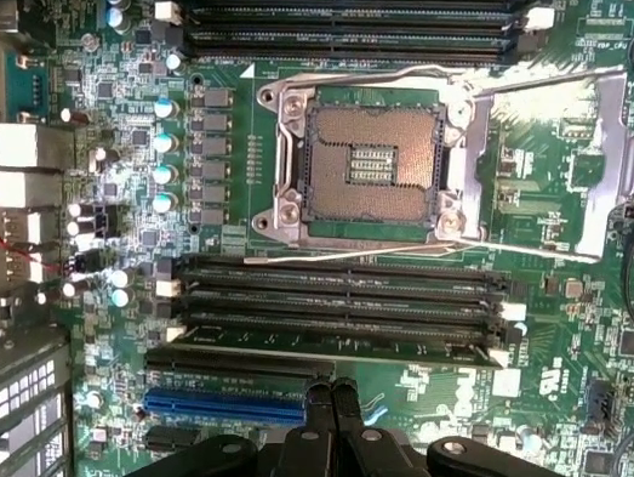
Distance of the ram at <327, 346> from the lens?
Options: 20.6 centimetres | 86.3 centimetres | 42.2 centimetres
20.6 centimetres
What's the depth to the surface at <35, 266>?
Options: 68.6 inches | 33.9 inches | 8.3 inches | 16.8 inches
8.3 inches
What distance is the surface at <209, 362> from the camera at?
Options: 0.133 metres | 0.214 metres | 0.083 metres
0.214 metres
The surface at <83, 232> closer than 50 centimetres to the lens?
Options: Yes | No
Yes
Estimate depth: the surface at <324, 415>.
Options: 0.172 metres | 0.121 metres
0.121 metres
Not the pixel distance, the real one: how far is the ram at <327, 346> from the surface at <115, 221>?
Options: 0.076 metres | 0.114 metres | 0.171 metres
0.114 metres
